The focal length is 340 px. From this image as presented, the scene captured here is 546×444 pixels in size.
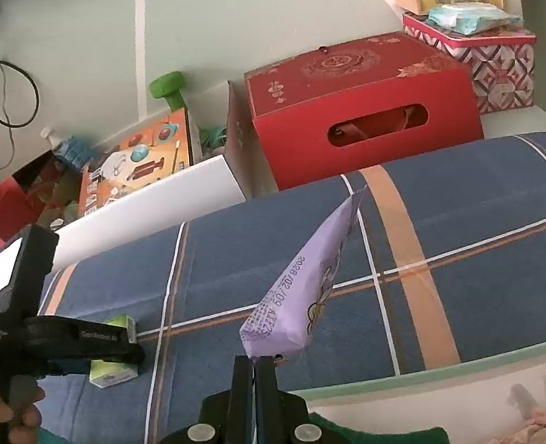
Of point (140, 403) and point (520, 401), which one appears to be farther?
point (140, 403)

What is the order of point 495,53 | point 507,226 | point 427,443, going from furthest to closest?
point 495,53, point 507,226, point 427,443

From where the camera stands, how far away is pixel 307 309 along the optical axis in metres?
0.12

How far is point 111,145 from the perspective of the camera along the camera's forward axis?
0.70m

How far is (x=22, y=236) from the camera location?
0.20 meters

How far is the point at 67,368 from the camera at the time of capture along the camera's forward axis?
24.3cm

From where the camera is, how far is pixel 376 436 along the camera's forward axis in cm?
15.2

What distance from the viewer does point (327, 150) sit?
18.07 inches

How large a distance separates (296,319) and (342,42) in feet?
2.13

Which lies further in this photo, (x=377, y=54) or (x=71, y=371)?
(x=377, y=54)

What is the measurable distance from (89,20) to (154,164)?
0.36 metres

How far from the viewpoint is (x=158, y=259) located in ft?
1.24

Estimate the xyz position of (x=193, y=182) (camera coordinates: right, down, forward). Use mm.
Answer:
(-102, -53, 433)

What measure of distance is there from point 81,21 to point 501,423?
0.83 metres

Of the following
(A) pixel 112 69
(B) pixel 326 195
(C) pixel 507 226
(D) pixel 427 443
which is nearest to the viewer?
(D) pixel 427 443

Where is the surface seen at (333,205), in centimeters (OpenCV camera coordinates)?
(6.2, -1.7, 34.6)

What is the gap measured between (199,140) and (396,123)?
0.31 m

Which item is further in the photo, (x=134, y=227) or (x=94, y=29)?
(x=94, y=29)

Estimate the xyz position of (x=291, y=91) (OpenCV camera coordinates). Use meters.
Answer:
(0.029, -0.197, 0.483)

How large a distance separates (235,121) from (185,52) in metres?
0.21

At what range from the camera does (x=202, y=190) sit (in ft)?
1.44

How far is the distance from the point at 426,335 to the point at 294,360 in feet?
0.33

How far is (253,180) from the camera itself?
508mm
